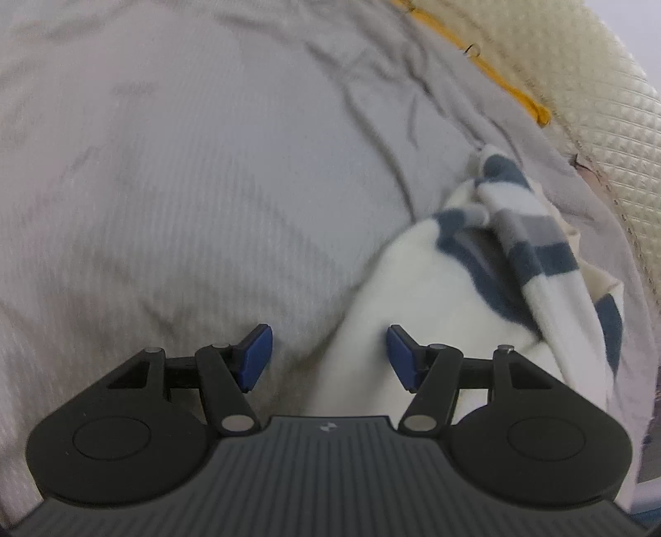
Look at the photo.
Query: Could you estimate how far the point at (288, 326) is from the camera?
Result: 17.8cm
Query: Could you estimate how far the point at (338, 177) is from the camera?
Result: 24.9cm
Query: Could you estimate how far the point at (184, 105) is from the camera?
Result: 20.2cm
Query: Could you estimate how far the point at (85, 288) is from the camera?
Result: 12.1cm
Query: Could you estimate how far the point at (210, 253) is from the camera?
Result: 17.3cm
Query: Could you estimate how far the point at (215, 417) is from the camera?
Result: 6.1cm
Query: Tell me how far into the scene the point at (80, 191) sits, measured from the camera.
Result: 13.6cm
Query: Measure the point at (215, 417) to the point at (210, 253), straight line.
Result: 12.6cm
